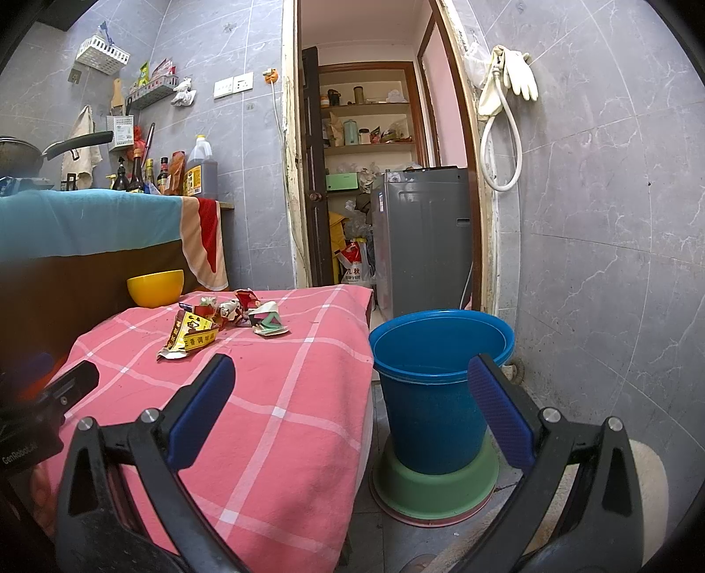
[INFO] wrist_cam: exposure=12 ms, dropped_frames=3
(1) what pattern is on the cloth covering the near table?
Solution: It has a plaid pattern of pale lines crossing each other.
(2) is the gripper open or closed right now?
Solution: It's open, with the two jaws spread wide apart.
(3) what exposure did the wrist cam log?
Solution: 12 ms
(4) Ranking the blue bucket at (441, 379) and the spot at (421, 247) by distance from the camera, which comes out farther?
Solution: The spot at (421, 247), by depth.
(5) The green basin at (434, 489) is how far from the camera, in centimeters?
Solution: I'd estimate 40.1 centimeters.
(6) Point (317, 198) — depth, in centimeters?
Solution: I'd say 167.8 centimeters.
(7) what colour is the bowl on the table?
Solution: Yellow
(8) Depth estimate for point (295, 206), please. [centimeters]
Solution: Point (295, 206) sits about 91.0 centimeters away.
